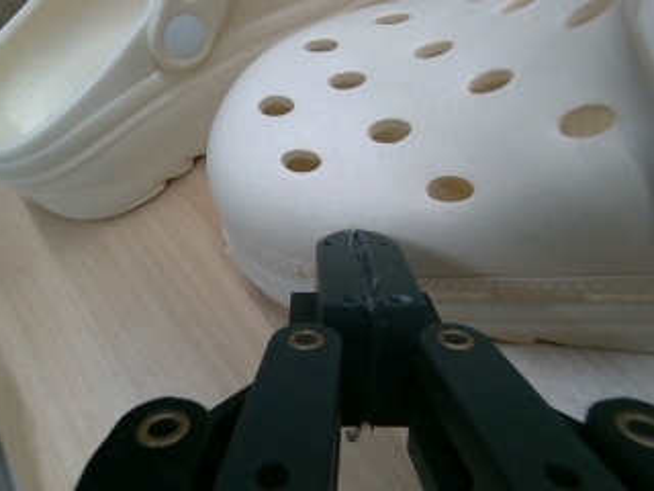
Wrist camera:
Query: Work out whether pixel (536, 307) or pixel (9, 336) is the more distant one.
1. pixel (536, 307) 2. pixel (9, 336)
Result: 2
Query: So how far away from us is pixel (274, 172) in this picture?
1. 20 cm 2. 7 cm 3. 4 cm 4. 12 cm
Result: 4
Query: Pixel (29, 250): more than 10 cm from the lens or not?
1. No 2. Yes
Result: 2
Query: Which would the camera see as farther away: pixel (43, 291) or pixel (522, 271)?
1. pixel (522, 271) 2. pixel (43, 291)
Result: 2
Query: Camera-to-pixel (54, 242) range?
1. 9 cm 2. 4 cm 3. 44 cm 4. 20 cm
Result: 4
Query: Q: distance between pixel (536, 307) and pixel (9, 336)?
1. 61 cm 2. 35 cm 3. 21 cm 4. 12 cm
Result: 3
